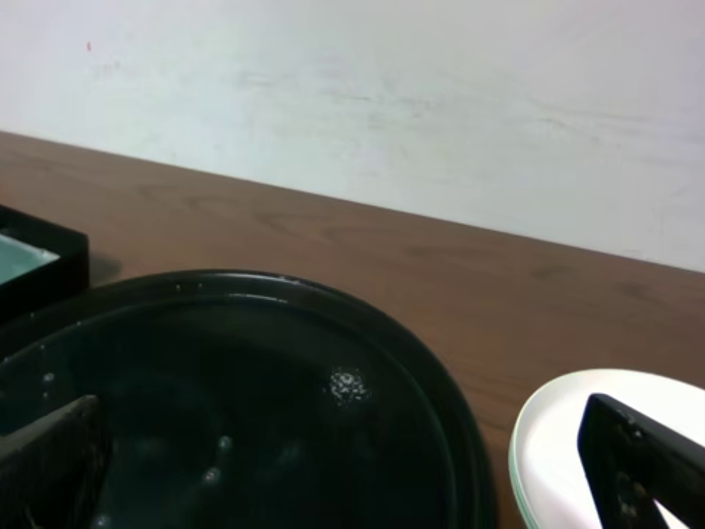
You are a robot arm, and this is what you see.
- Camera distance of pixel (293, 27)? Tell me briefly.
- I'd estimate 58.8 centimetres.
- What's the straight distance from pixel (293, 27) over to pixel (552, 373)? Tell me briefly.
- Estimated: 49.3 centimetres.
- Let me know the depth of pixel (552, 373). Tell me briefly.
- Somewhere near 37.9 centimetres.
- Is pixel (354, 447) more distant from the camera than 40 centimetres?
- No.
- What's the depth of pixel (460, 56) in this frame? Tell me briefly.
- Looks like 53.7 centimetres.
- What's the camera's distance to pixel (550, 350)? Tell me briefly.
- It's roughly 40.5 centimetres from the lens.
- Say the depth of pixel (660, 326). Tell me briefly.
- 44.5 centimetres.
